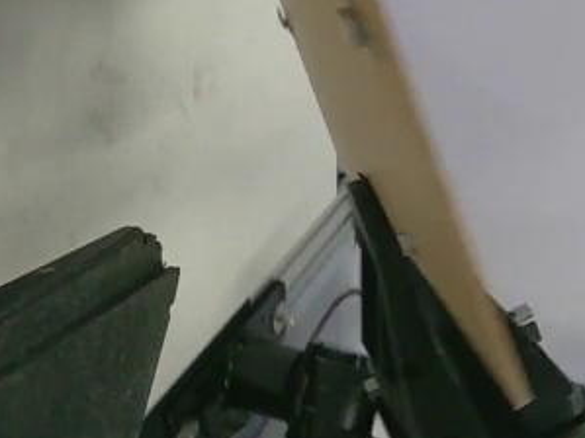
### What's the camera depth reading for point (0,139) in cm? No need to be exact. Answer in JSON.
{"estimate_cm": 46}

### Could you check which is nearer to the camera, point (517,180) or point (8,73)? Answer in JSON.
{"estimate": "point (8,73)"}

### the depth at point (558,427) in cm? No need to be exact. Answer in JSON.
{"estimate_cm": 29}

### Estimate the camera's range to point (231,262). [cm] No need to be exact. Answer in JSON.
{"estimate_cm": 74}

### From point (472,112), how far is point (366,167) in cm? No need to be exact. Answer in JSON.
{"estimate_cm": 58}

